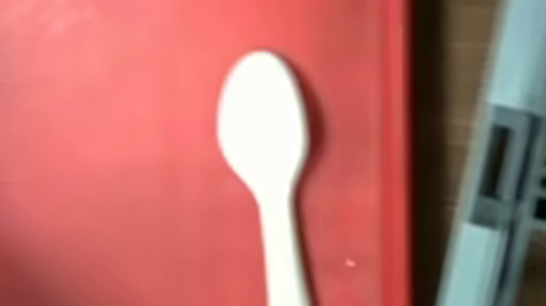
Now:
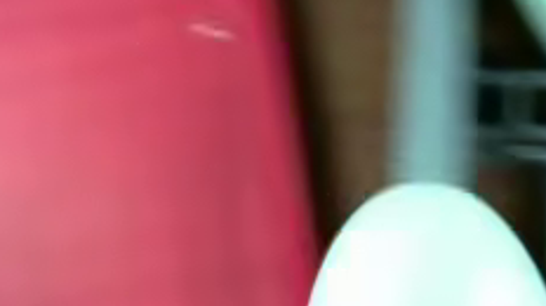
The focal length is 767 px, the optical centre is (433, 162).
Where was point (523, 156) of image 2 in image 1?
out of view
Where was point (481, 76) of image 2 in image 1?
out of view
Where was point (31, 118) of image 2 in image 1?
out of view
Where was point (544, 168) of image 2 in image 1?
out of view
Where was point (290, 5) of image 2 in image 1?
out of view
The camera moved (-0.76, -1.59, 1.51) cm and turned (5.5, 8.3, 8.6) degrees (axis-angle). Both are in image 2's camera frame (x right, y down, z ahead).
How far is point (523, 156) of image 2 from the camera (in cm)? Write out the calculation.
Same point in image 1: out of view, so can't triangulate
Estimated depth ≈ 26.0 cm
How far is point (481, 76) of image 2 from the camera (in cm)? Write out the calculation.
Same point in image 1: out of view, so can't triangulate
Estimated depth ≈ 26.1 cm
